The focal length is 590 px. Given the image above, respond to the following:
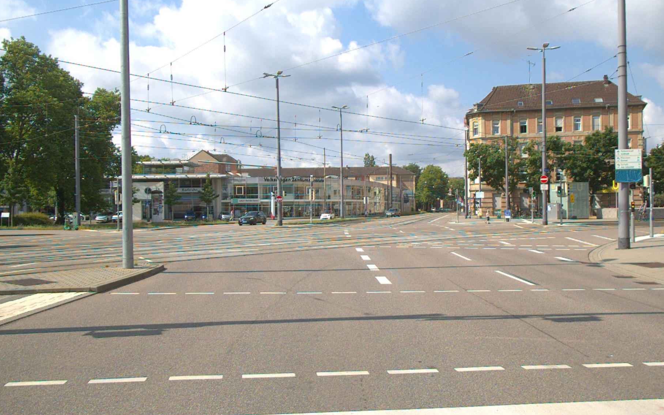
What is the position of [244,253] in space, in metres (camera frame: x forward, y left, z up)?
(21.23, 3.15, -1.57)

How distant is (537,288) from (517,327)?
181 inches

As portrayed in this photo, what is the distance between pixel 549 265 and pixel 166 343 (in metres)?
13.5

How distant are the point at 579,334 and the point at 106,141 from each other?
70.7 m

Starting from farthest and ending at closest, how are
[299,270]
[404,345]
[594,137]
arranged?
[594,137]
[299,270]
[404,345]

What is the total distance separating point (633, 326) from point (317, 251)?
14.2 m

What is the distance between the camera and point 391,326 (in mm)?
8105

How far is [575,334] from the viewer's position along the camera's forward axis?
25.0ft

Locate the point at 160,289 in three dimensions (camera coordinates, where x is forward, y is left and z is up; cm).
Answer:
(1195, 345, -157)

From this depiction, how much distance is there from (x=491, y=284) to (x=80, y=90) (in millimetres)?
76363

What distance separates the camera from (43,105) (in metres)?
62.1

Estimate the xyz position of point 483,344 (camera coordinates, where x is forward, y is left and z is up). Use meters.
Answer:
(6.99, -1.80, -1.55)

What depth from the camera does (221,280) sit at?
44.4ft

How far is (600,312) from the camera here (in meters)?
9.44

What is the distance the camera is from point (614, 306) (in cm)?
1003

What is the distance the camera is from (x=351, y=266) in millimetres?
17048

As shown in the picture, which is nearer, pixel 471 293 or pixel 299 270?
pixel 471 293

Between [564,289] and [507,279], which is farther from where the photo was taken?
[507,279]

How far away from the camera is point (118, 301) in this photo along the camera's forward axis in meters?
10.1

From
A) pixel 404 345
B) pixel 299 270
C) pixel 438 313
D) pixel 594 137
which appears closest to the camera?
pixel 404 345

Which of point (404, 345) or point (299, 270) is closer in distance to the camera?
point (404, 345)

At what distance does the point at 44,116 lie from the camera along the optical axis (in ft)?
218

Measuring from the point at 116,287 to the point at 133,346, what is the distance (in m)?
5.36
